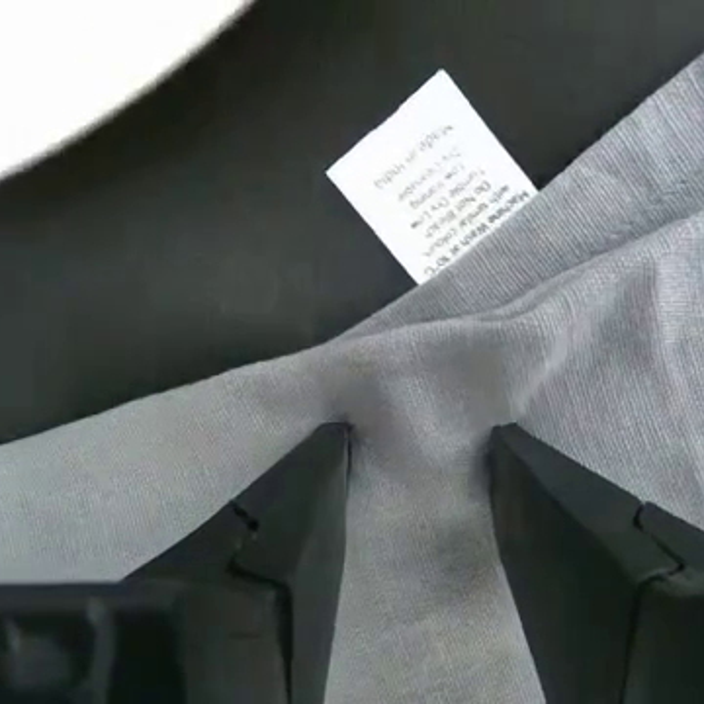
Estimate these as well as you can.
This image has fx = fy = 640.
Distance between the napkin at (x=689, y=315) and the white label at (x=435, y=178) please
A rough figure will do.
45 millimetres
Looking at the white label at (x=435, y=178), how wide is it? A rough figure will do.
24 millimetres
